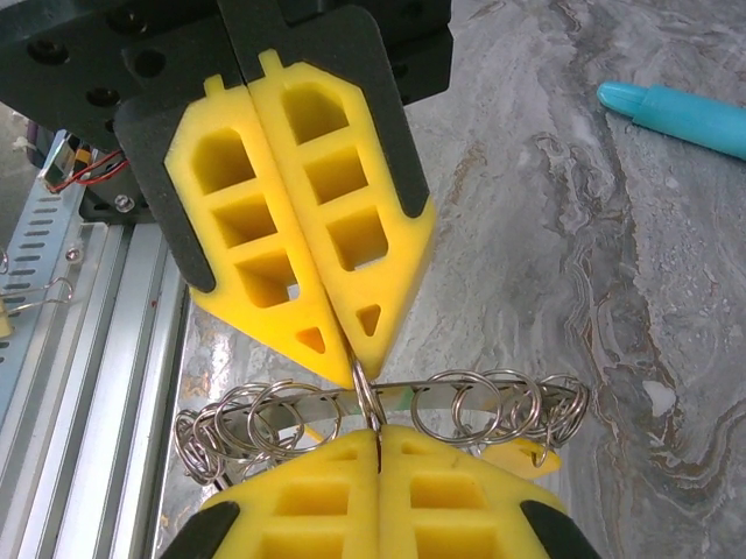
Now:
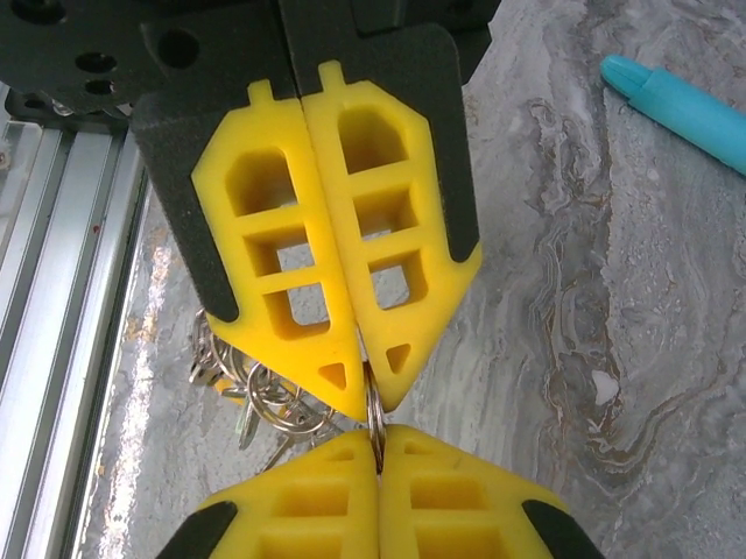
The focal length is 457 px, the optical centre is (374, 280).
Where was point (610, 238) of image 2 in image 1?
[637, 248]
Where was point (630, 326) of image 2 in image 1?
[676, 332]
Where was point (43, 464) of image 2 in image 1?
[115, 519]
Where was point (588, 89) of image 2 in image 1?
[589, 116]
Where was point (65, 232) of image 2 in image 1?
[129, 309]
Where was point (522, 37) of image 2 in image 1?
[518, 83]
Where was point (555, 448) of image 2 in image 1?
[616, 467]
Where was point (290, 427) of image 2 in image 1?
hidden
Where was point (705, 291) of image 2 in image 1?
out of view
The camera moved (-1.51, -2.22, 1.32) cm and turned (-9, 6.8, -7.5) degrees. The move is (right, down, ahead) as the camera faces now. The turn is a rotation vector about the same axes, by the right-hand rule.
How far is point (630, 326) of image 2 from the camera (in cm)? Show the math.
In image 1: (676, 332)
Lens distortion: small
With the camera's turn undone = (676, 332) rotated by (9, -6.8, 7.5) degrees = (597, 292)
Shift in y = 292 - 326 = -34 px
Pixels from centre = 292 - 280 = 12 px
Depth = (focal length * move down - pixels from centre * move ahead) / shift = (457 * (-2.22) - 12 * 1.32) / (-34) = (-1014.54 - 15.84) / (-34) = -1030.38 / (-34) = 30.3 cm
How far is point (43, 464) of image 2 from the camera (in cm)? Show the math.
In image 1: (115, 519)
Lens distortion: small
With the camera's turn undone = (115, 519) rotated by (9, -6.8, 7.5) degrees = (32, 410)
Shift in y = 410 - 464 = -54 px
Pixels from centre = 410 - 280 = 130 px
Depth = (focal length * move down - pixels from centre * move ahead) / shift = (457 * (-2.22) - 130 * 1.32) / (-54) = (-1014.54 - 171.6) / (-54) = -1186.14 / (-54) = 22.0 cm
